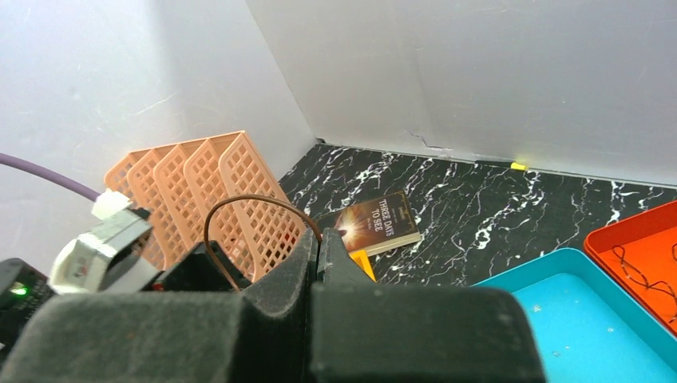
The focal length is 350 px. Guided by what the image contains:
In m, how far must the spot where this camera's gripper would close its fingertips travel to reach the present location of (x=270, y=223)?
0.477

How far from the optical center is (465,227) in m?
0.601

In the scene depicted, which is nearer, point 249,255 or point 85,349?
point 85,349

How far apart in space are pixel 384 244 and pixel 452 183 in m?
0.196

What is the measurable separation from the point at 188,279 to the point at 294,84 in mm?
766

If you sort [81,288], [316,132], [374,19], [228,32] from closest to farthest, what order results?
[81,288] < [374,19] < [228,32] < [316,132]

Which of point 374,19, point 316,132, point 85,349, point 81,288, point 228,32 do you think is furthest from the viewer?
point 316,132

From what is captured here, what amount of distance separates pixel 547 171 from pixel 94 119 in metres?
0.857

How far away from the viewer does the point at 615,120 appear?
52.4 cm

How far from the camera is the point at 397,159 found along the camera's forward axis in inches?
32.31

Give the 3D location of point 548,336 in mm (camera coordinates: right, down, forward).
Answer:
(262, 176, 427)

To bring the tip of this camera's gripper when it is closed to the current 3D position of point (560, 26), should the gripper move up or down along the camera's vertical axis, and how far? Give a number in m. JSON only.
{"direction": "up", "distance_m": 0.257}

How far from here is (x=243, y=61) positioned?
84.7 cm

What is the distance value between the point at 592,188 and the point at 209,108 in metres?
0.785

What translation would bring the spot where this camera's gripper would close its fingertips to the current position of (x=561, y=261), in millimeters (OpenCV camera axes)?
(305, 71, 309)

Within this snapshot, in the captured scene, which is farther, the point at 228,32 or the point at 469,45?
the point at 228,32

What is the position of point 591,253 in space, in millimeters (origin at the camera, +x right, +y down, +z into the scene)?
(317, 73, 431)

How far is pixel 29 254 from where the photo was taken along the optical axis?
0.622 m

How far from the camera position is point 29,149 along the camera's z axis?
596 mm

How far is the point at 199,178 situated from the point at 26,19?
38.2 centimetres

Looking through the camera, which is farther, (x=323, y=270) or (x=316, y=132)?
(x=316, y=132)

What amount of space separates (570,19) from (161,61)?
28.88 inches

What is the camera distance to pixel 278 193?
24.93 inches

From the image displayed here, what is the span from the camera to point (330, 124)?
97.1 centimetres

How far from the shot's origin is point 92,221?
2.236 ft

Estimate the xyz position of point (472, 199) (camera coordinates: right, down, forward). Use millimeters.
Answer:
(247, 7, 642)

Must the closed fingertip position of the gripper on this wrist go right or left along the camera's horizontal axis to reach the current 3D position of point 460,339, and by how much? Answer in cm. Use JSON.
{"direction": "right", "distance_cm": 1.9}
